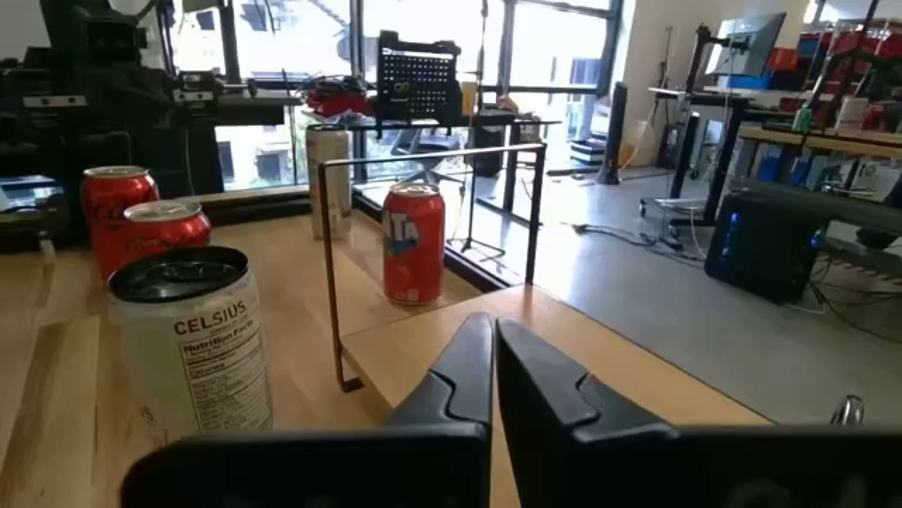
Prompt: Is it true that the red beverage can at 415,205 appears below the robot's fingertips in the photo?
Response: No.

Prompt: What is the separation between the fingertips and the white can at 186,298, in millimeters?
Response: Roughly 136 millimeters.

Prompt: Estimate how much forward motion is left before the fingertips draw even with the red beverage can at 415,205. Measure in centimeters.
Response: That'd be 34.4 centimeters.

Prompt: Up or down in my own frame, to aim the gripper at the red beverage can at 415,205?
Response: You'd move down.

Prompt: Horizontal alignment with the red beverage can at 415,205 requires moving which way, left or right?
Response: Should be left.

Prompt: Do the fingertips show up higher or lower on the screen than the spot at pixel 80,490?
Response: The fingertips are higher in the picture.

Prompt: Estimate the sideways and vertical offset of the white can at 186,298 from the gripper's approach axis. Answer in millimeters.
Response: Move 117 millimeters left and 22 millimeters down.

